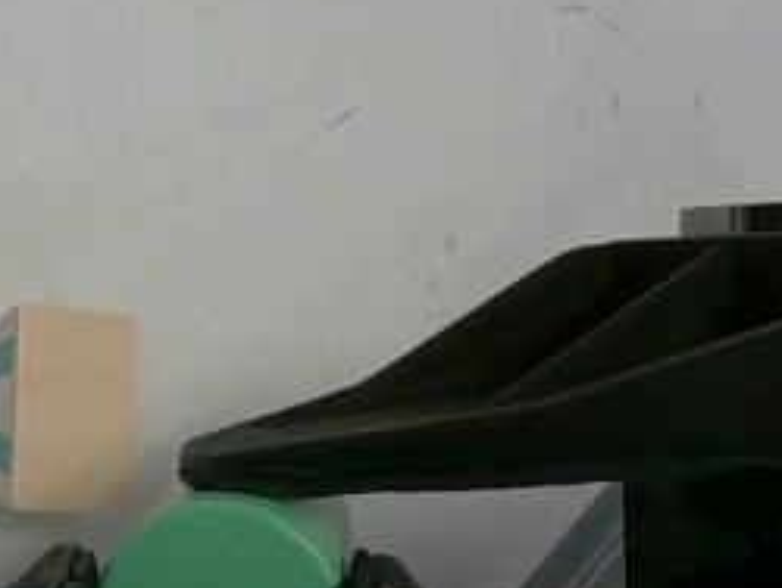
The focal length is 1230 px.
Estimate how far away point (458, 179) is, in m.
0.373
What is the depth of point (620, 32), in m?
0.425
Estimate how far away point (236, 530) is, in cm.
13.7
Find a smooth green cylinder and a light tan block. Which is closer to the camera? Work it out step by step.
Smooth green cylinder: pixel (226, 586), depth ≈ 13.7 cm
Light tan block: pixel (54, 367), depth ≈ 26.4 cm
Comparison: 13.7 < 26.4
Closer: smooth green cylinder
